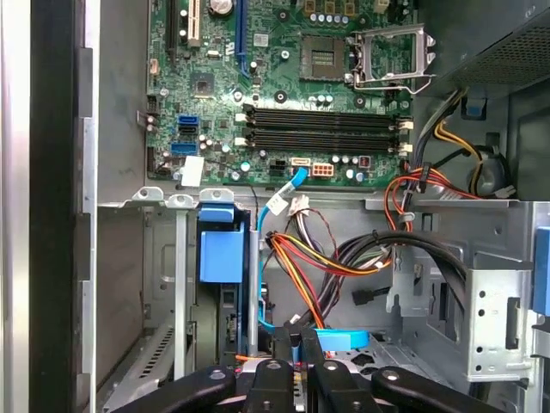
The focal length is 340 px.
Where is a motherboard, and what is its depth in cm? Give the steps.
Position in the image: (254, 94)
Opposite edges: (147, 89), (410, 94)
Span in pixels = sqrt((410 - 147)**2 + (94 - 89)**2) = 263 px
Physical span ~ 24.3 cm
Distance = focal length * physical span / span in pixels = 340 * 24.3 / 263 = 31.4 cm
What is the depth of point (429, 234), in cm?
28.7
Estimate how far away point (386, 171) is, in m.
0.323
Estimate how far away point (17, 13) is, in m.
0.148
